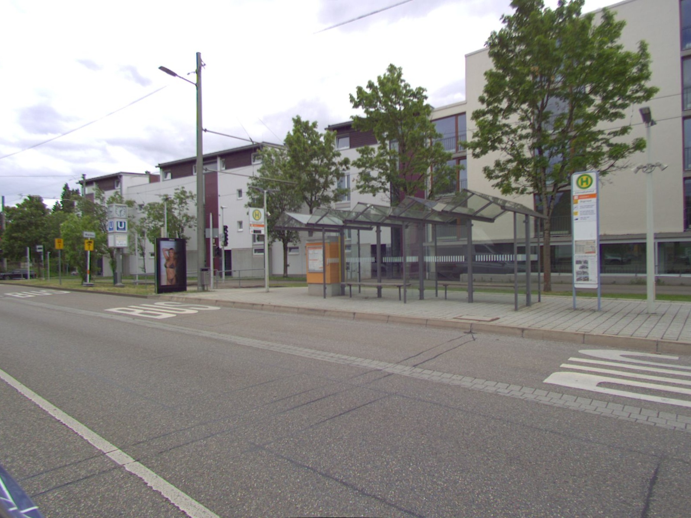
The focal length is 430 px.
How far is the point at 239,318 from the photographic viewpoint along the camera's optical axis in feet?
37.6

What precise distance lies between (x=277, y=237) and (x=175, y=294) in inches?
535

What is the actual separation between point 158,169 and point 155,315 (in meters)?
34.1

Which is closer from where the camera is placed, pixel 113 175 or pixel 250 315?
pixel 250 315

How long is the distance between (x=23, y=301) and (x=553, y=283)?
25076 mm

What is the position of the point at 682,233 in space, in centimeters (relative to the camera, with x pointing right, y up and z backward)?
(1457, 108, -1901)

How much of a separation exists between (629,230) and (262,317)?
1907cm

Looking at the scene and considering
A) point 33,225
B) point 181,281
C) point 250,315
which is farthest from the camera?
point 33,225

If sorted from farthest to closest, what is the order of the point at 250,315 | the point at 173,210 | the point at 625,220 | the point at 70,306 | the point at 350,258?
the point at 173,210 > the point at 625,220 > the point at 70,306 > the point at 350,258 > the point at 250,315

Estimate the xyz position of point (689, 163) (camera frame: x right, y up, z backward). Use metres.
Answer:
(17.10, 4.62, -21.86)

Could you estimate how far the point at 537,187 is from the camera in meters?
20.1

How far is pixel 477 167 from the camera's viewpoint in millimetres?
26152

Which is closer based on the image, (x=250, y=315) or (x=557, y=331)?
(x=557, y=331)

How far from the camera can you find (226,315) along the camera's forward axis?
12066 mm

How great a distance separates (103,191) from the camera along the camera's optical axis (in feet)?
145

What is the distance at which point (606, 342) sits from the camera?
23.4 feet

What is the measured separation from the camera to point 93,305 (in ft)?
53.2

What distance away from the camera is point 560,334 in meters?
7.60

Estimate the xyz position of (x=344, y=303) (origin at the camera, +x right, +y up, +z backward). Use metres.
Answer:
(-0.04, -1.25, -12.41)

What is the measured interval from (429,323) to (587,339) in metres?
2.98

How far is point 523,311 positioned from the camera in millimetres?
9912

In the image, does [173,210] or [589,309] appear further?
[173,210]

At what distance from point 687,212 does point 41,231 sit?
205 ft
